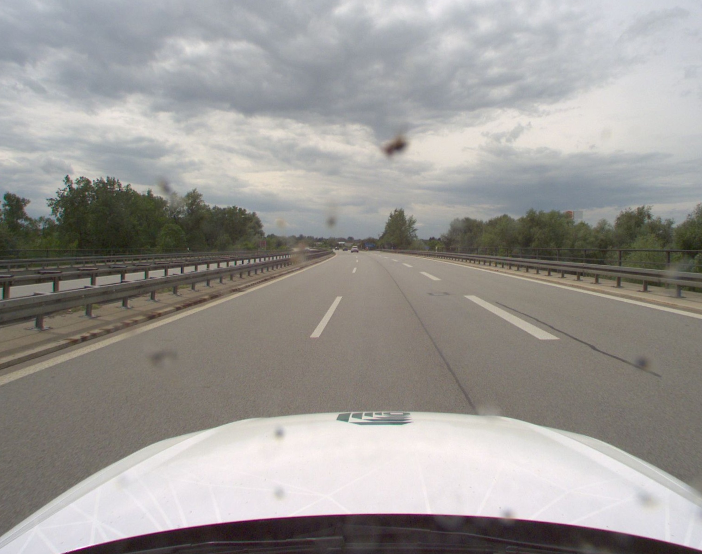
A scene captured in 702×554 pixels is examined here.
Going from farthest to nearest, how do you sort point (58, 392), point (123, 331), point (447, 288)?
point (447, 288)
point (123, 331)
point (58, 392)

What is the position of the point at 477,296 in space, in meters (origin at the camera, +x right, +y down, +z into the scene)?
(3.56, 0.53, 12.54)

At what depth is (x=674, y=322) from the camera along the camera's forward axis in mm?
7866

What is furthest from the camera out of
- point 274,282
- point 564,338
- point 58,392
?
point 274,282

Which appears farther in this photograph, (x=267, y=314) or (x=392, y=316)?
(x=267, y=314)

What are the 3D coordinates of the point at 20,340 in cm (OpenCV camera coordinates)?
(-516, 96, 733)

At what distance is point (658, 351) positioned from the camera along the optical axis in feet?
19.5

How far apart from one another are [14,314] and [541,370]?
748 cm

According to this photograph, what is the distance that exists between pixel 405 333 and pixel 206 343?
3.30 metres

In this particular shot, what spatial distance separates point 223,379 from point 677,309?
9.12 metres

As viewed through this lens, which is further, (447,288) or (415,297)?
(447,288)

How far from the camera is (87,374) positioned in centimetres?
588

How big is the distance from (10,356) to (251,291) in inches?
388

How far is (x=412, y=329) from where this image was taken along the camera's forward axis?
26.7 ft

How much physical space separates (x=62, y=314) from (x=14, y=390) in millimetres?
4628

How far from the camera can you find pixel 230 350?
6971 mm

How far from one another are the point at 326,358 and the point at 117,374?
2.65m

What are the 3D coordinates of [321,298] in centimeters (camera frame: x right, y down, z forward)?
(-85, 60, 1341)

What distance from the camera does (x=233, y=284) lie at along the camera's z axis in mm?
17411

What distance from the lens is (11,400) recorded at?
4.96 meters

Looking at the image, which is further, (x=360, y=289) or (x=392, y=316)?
(x=360, y=289)

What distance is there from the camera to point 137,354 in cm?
690

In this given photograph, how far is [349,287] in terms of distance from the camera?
1685cm
